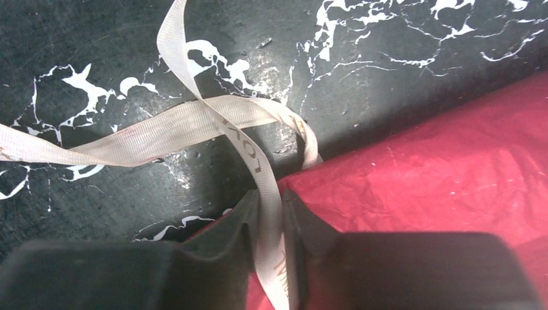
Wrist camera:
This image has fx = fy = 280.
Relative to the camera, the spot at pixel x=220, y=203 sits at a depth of 16 centimeters.
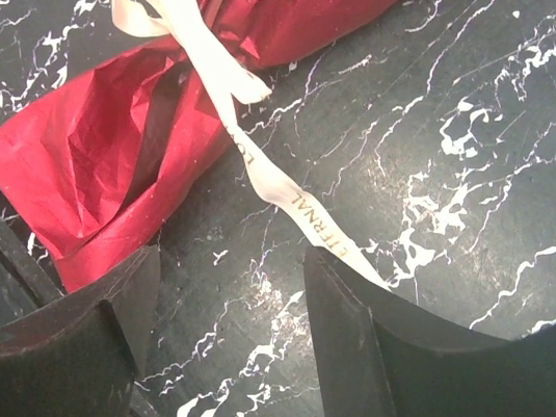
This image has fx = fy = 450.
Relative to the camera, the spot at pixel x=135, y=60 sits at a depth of 30 centimeters.
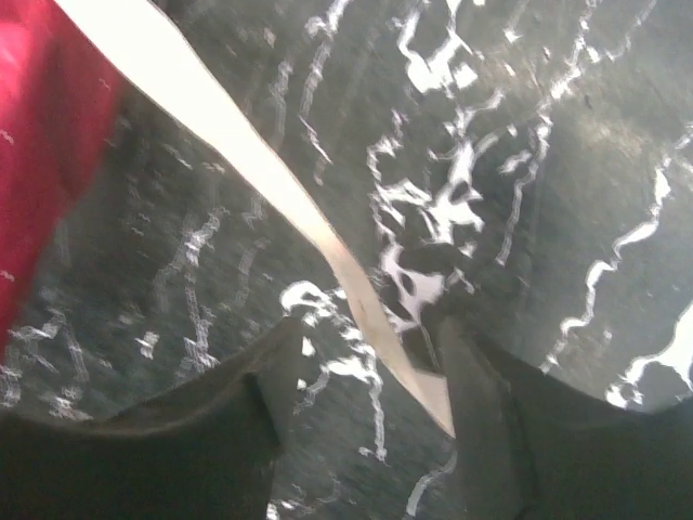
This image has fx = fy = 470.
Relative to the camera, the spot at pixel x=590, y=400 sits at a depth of 8 centimeters.
